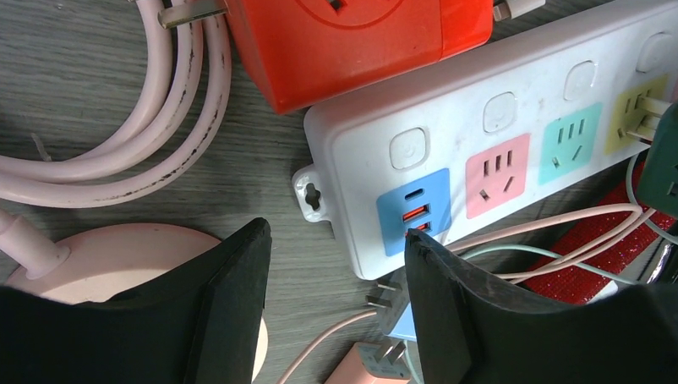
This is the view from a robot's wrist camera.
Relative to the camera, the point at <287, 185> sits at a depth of 6.3 in.
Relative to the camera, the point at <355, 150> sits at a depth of 5.0 in.
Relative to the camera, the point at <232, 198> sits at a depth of 6.0 in.
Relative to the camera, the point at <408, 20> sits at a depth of 3.2 in.
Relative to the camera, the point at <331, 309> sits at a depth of 8.3 in.
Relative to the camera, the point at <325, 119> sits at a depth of 4.9 in.
